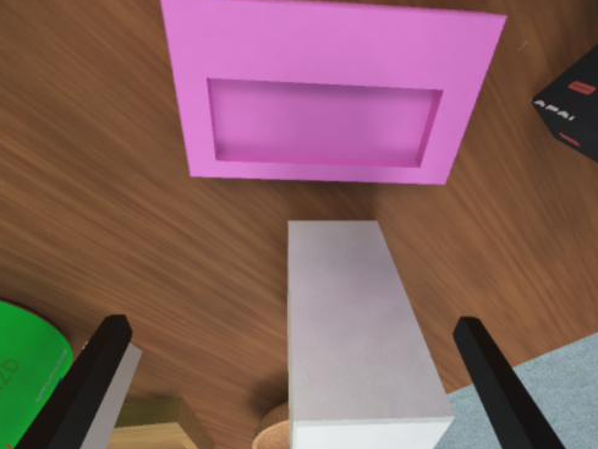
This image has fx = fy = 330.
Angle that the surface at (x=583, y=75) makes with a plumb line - 0°
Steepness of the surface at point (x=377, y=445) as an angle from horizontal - 0°
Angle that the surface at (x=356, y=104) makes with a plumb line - 90°
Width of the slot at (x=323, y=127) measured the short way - 21 millimeters
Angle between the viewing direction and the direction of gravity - 34°
